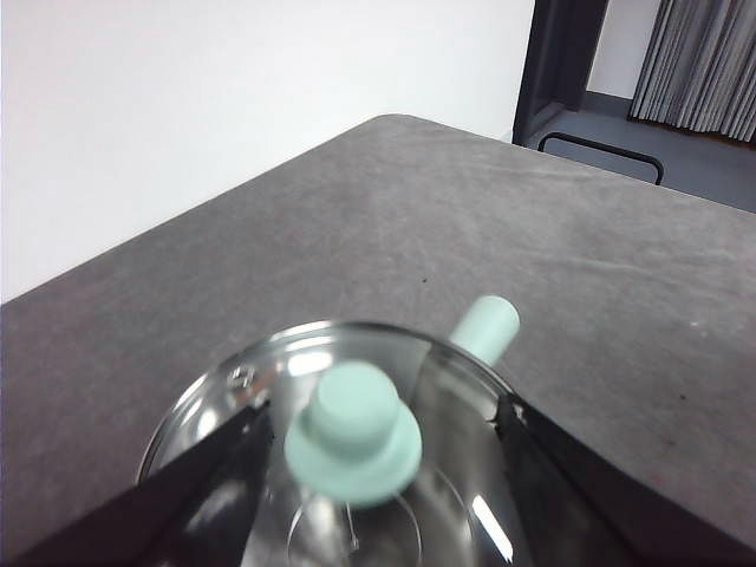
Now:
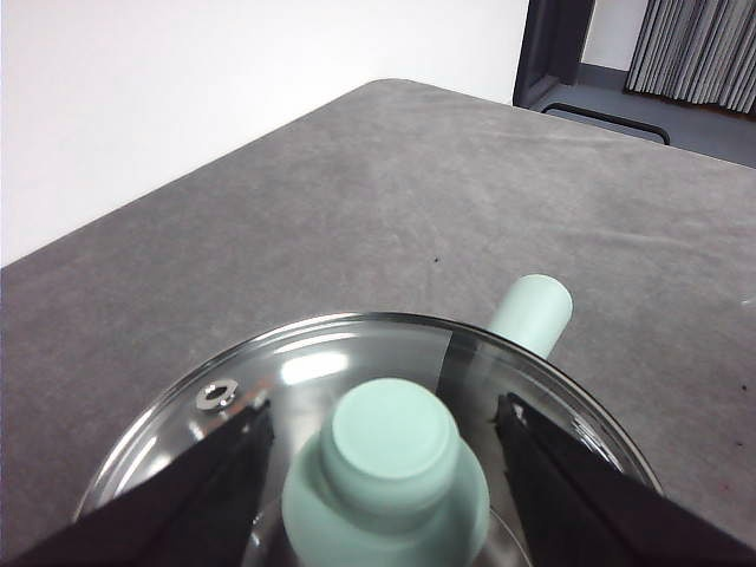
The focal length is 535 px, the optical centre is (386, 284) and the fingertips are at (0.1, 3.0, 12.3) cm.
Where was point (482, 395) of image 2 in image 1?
[435, 386]
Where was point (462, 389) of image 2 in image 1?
[421, 382]
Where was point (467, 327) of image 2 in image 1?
[428, 336]
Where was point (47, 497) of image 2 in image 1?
[93, 468]
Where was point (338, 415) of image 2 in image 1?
[323, 386]
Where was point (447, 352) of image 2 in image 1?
[413, 355]
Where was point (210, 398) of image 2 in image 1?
[237, 379]
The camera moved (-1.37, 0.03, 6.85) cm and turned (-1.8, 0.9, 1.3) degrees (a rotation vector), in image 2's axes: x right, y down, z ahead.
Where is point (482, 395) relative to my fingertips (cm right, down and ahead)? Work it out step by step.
Same point in image 1: (435, 386)
Lens distortion: small
Without the rotation = (435, 386) rotated by (1.8, -0.9, -1.3) degrees = (428, 368)
Shift in x = 428 − 482 = -54 px
Pixels from centre = 428 − 386 = 42 px
Depth = (focal length × move right − pixels from centre × move ahead) ÷ shift = (535 × (-1.37) − 42 × 6.85) ÷ (-54) = (-732.95 − 287.7) ÷ (-54) = -1020.65 ÷ (-54) = 18.9 cm
Right of the camera = (x − centre x) × depth ÷ focal length = (482 − 386) × 18.9 ÷ 535 = 3.4 cm
Down from the camera = (y − centre y) × depth ÷ focal length = (395 − 284) × 18.9 ÷ 535 = 3.9 cm
From the fingertips = (right, down, depth) − fingertips = (3.4, 3.9, 18.9) − (0.1, 3.0, 12.3) = (3.3, 0.9, 6.6) cm
Is that point where the fingertips would close? no
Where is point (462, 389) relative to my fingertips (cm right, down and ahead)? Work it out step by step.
Same point in image 1: (421, 382)
Lens distortion: small
Without the rotation = (421, 382) rotated by (1.8, -0.9, -1.3) degrees = (414, 364)
Shift in x = 414 − 462 = -48 px
Pixels from centre = 414 − 386 = 28 px
Depth = (focal length × move right − pixels from centre × move ahead) ÷ shift = (535 × (-1.37) − 28 × 6.85) ÷ (-48) = (-732.95 − 191.8) ÷ (-48) = -924.75 ÷ (-48) = 19.3 cm
Right of the camera = (x − centre x) × depth ÷ focal length = (462 − 386) × 19.3 ÷ 535 = 2.7 cm
Down from the camera = (y − centre y) × depth ÷ focal length = (389 − 284) × 19.3 ÷ 535 = 3.8 cm
From the fingertips = (right, down, depth) − fingertips = (2.7, 3.8, 19.3) − (0.1, 3.0, 12.3) = (2.6, 0.8, 7.0) cm
Is that point where the fingertips would close? no
